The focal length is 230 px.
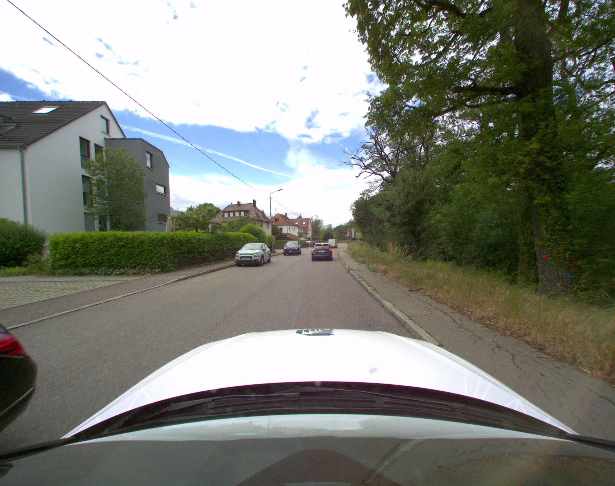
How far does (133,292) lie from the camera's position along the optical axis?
23.3 ft

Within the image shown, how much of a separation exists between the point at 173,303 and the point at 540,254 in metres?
10.7

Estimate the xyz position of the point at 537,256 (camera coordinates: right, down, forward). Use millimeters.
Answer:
(7091, 460, 7221)

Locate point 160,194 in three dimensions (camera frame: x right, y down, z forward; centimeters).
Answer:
(-1496, -458, 2275)

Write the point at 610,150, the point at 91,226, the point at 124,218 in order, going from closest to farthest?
the point at 610,150 < the point at 124,218 < the point at 91,226

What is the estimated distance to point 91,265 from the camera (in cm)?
1001

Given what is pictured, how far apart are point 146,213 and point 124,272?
12881 millimetres

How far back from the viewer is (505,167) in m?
6.33

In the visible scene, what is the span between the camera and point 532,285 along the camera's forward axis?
4943mm

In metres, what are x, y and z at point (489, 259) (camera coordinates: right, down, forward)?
(10.85, 1.07, 14.07)

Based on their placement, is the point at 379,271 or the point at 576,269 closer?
the point at 576,269

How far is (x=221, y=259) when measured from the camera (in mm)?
17079

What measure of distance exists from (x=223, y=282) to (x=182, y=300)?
2.59 meters

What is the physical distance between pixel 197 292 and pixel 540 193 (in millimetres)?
10824

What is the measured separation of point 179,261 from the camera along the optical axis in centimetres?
1195

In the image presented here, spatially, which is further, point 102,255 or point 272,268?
point 272,268

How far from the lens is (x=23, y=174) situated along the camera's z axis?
14.3 meters

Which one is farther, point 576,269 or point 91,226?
point 91,226

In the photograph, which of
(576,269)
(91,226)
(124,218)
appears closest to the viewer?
(576,269)

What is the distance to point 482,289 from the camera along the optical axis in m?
5.05

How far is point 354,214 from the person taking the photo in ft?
126

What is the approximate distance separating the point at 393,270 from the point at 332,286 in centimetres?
284

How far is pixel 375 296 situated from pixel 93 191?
20.5 m
